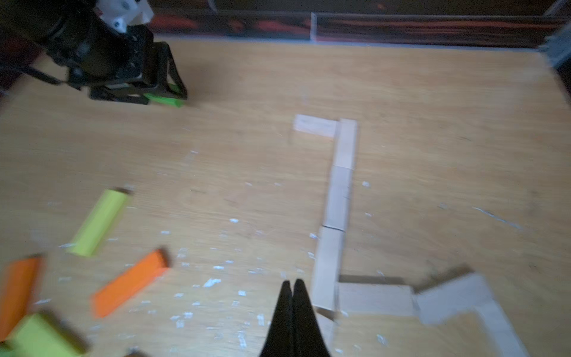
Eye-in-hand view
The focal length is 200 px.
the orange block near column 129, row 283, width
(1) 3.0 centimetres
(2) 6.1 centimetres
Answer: (1) 3.0 centimetres
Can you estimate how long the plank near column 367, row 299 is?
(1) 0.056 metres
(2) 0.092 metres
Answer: (2) 0.092 metres
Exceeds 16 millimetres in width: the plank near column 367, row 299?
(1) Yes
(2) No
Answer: (1) Yes
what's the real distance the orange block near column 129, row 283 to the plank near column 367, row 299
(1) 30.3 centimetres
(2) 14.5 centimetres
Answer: (1) 30.3 centimetres
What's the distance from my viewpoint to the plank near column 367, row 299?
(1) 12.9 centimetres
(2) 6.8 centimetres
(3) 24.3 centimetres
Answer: (3) 24.3 centimetres
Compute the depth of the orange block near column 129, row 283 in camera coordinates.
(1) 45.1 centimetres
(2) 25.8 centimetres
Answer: (2) 25.8 centimetres
